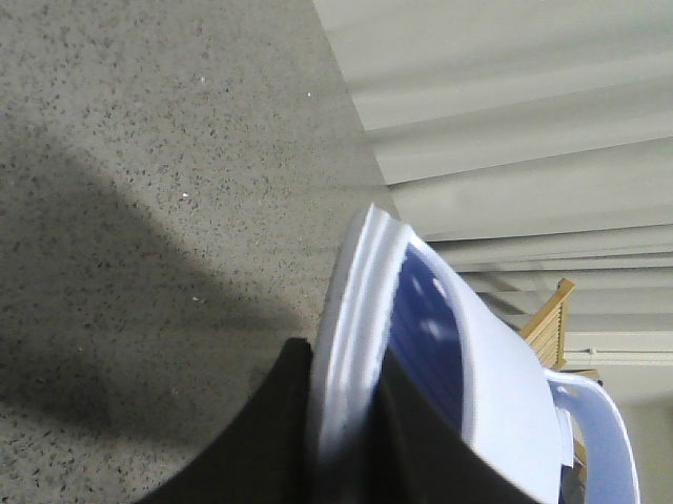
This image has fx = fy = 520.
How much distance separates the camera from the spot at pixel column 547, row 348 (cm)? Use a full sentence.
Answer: Measured from the camera, the spot at pixel column 547, row 348 is 115.0 centimeters away.
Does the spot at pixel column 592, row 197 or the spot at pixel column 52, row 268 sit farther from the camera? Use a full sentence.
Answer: Of the pair the spot at pixel column 592, row 197 and the spot at pixel column 52, row 268, the one farther out is the spot at pixel column 592, row 197.
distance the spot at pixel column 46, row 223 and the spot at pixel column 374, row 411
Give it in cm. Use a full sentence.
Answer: Between the spot at pixel column 46, row 223 and the spot at pixel column 374, row 411, the distance is 17.9 centimeters.
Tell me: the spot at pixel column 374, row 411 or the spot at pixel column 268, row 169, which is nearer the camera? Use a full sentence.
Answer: Of the spot at pixel column 374, row 411 and the spot at pixel column 268, row 169, the shallower in depth is the spot at pixel column 374, row 411.
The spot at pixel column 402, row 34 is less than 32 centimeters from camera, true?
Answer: no
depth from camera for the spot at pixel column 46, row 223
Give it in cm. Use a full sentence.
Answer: From the viewpoint of this photo, the spot at pixel column 46, row 223 is 21.3 centimeters away.
